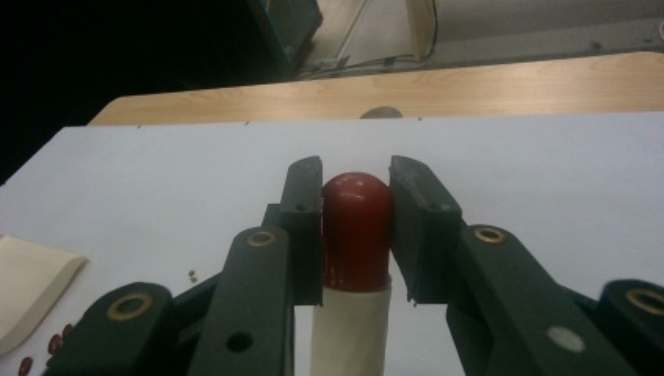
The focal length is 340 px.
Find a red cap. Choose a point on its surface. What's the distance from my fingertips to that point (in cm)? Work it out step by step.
Where the fingertips would meet: pixel (358, 207), depth ≈ 11.2 cm
Red cap: pixel (356, 193), depth ≈ 9.1 cm
Forward = object depth − fingertip depth = 9.1 − 11.2 = -2.1 cm
Right of the fingertips ≈ -0.2 cm
Down from the fingertips ≈ -0.5 cm
Total distance = √(forward² + right² + down²) = √((-2.1)² + (-0.2)² + (-0.5)²) = 2.2 cm
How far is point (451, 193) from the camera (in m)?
0.254
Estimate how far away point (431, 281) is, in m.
0.080
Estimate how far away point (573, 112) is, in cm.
28.9
